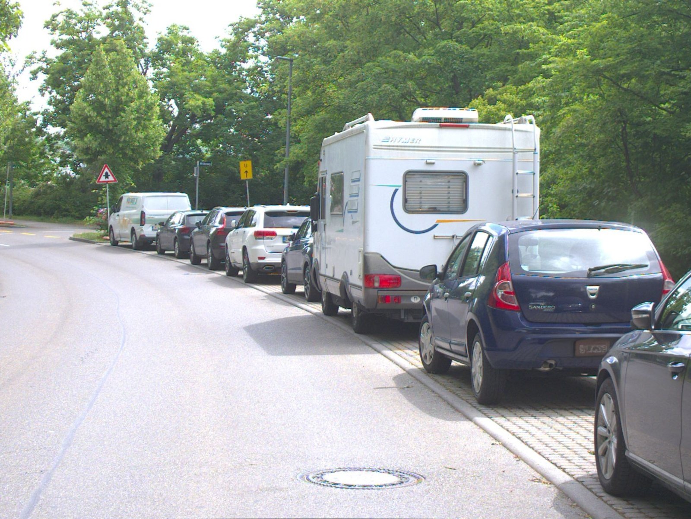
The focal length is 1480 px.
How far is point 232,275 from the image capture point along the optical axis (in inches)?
1453

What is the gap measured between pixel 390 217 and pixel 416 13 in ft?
84.9

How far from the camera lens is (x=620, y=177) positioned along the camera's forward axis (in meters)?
25.7

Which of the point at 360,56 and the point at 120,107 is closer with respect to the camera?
the point at 360,56

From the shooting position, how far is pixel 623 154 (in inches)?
1101

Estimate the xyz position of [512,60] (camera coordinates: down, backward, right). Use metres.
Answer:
(-5.88, -44.16, 4.97)

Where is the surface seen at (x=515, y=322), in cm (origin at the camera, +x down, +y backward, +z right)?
(50, -1184, 136)

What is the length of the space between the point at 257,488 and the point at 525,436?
9.04 feet

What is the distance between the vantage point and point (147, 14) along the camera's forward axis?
73957mm

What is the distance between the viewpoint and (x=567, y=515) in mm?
7908

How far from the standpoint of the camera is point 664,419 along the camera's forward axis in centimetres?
733

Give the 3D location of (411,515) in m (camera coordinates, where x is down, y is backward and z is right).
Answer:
(1.36, -7.97, 0.35)

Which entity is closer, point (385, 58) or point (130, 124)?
point (385, 58)

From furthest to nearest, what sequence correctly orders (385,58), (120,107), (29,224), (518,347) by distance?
(29,224) → (120,107) → (385,58) → (518,347)

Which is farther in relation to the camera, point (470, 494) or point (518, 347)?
point (518, 347)

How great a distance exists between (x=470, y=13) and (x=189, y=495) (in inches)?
1442

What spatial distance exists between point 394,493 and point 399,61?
3958 centimetres

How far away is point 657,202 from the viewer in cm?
2475

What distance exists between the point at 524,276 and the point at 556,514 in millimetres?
4318

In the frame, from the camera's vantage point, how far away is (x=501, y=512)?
803 cm

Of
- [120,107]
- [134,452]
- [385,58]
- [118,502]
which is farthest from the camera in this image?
[120,107]

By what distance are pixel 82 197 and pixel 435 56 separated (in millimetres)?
36105

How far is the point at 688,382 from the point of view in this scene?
265 inches
